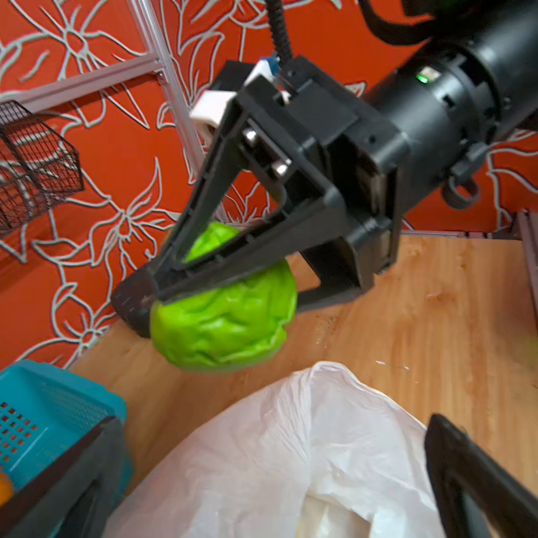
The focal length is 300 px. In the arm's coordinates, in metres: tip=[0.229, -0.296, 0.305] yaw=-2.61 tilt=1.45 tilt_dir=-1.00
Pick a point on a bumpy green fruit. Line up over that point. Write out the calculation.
Bumpy green fruit: pixel (231, 326)
Going straight down, the gripper lands: below the image
Offset right in the image ≈ -0.015 m
Offset up in the image ≈ 0.040 m
Image right, in the arm's axes = (cos(yaw), sin(yaw)) = (cos(-2.61), sin(-2.61)) = (-0.862, -0.507)
Image up, in the arm's axes = (-sin(yaw), cos(yaw)) = (0.507, -0.862)
Move = offset right × image right + offset up × image up = -0.015 × (-0.862, -0.507) + 0.040 × (0.507, -0.862) = (0.033, -0.027) m
Goal = tip + move = (0.229, -0.296) + (0.033, -0.027) = (0.262, -0.323) m
Length of the move = √(0.033² + (-0.027)²) = 0.043 m
Lined up to begin with (within 0.02 m)? 0.043 ≥ 0.02, so no
